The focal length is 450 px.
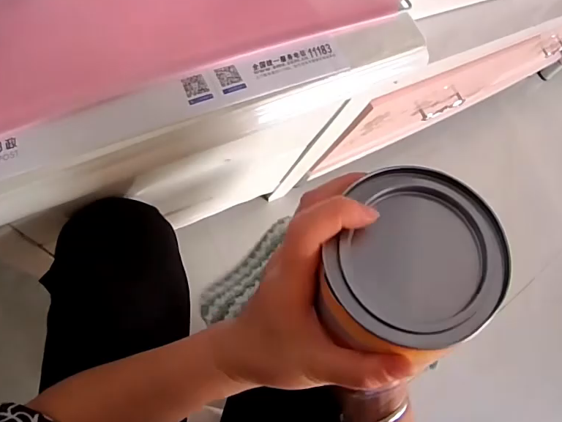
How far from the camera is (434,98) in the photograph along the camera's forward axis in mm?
677

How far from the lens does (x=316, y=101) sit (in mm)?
344

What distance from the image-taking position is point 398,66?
372 mm

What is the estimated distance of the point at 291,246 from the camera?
213 mm

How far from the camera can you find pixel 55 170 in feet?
0.845

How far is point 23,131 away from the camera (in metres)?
0.252

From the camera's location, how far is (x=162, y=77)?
289mm
